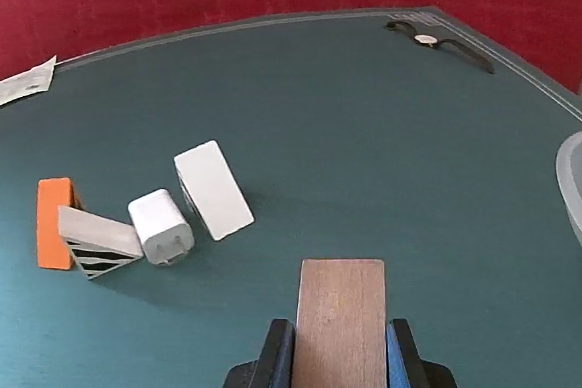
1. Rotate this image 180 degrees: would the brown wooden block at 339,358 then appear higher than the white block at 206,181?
Yes.
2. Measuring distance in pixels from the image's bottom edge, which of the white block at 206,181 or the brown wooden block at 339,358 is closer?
The brown wooden block.
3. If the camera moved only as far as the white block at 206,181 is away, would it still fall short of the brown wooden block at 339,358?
No.
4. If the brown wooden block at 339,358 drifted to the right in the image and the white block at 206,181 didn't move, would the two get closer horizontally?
No.
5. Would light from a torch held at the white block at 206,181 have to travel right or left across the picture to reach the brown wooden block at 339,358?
Right.
